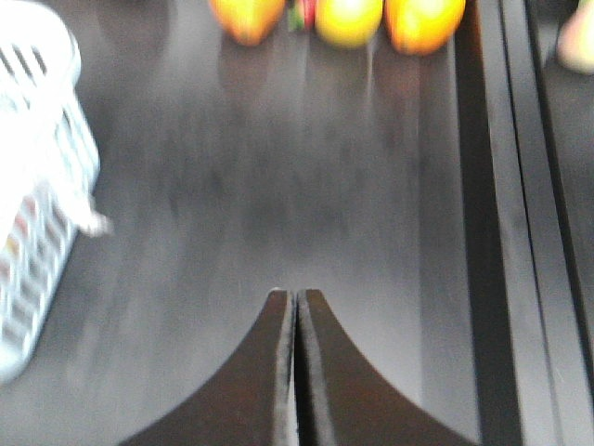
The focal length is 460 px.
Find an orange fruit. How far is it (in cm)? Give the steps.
Pixel: (419, 25)
Endpoints: (386, 27), (457, 27)
Span in pixels = 457 − 386 = 71 px
True span ≈ 8.2 cm
Distance from the camera = focal length × true span / span in pixels = 460 × 8.2 / 71 = 53.1 cm
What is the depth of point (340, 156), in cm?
50.0
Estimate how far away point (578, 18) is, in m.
0.566
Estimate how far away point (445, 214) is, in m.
0.469
